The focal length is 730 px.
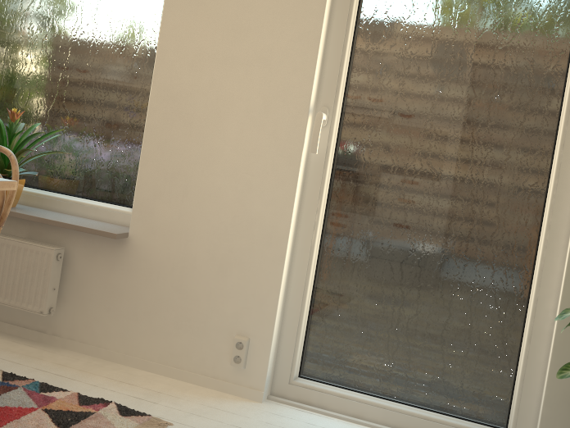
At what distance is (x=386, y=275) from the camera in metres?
2.76

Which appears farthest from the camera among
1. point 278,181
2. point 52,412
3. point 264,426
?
point 278,181

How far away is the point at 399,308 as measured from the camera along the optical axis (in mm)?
2753

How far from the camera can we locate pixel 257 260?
280 cm

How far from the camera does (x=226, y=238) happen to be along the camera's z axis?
9.30ft

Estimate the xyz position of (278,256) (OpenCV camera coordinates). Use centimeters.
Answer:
(-2, 16, 277)

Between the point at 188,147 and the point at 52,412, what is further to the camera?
the point at 188,147

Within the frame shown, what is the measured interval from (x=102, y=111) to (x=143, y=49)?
328 millimetres

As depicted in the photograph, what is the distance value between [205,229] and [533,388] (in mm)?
1336

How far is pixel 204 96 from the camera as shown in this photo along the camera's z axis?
2838 mm

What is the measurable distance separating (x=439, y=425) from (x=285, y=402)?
58 centimetres

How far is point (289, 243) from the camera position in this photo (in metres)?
2.77

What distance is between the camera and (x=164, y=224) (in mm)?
2913

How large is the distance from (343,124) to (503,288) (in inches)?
33.3

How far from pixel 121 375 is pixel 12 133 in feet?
3.71

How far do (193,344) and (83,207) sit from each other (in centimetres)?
81

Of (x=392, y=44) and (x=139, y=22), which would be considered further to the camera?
(x=139, y=22)

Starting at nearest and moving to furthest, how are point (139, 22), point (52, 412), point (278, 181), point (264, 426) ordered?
point (52, 412) → point (264, 426) → point (278, 181) → point (139, 22)

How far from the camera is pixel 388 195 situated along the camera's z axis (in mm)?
2746

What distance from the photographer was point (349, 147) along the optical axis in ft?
9.14

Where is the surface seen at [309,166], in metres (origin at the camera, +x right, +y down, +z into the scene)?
(0.10, -0.18, 2.80)

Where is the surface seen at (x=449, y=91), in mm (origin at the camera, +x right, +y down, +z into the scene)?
(609, -453, 2660)

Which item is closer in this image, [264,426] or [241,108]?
[264,426]
